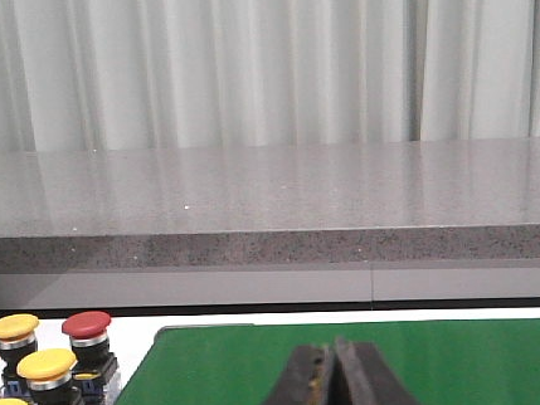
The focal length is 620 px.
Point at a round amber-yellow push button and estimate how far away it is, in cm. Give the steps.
Position in the image: (44, 365)
Endpoints: (19, 364), (73, 364)
Span in the image = 73 - 19 = 54 px
Actual span ≈ 3.6 cm
Depth = focal length * actual span / span in the image = 620 * 3.6 / 54 = 41.3 cm
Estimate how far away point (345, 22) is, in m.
1.192
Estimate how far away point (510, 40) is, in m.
1.174
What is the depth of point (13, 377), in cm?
50.1
